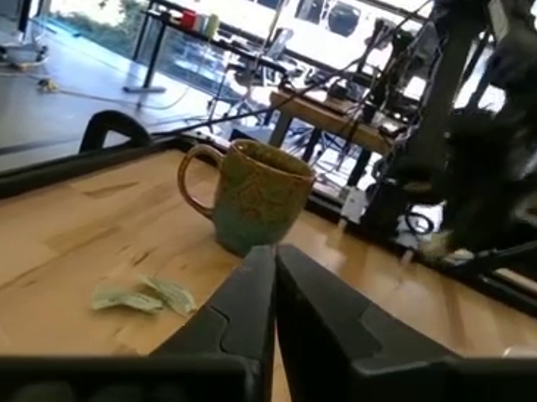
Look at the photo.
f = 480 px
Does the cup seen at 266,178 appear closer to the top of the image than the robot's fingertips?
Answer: yes
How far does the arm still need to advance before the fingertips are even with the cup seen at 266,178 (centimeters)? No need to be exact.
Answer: roughly 37 cm
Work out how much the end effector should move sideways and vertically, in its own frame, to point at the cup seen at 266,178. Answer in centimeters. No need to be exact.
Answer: 2 cm to the right; 11 cm down
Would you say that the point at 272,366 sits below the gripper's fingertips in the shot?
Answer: yes
